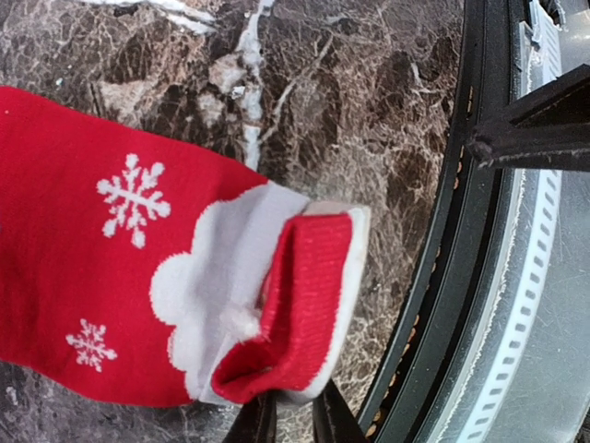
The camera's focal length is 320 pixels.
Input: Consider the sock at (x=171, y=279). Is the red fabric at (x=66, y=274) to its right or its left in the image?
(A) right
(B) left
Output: B
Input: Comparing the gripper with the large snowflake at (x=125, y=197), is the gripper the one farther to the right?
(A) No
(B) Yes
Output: B
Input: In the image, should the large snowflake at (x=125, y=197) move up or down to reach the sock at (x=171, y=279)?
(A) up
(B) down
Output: B
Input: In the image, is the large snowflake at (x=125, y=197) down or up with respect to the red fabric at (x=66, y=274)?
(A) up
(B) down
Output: A
